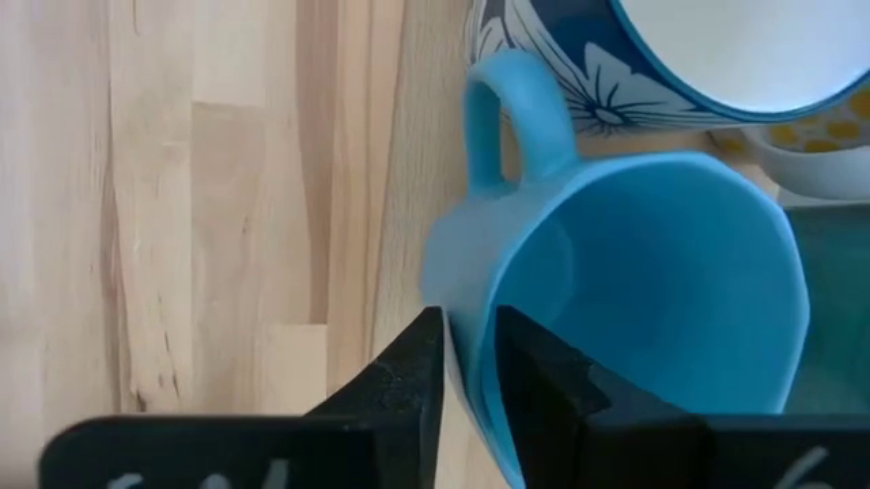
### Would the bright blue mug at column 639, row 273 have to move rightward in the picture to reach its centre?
No.

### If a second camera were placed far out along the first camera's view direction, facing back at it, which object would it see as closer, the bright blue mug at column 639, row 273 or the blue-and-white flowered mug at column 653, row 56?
The bright blue mug.

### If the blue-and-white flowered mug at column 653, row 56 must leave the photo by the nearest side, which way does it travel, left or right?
Right.

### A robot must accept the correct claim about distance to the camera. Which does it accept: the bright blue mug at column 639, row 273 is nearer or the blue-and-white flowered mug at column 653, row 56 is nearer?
The blue-and-white flowered mug is nearer.

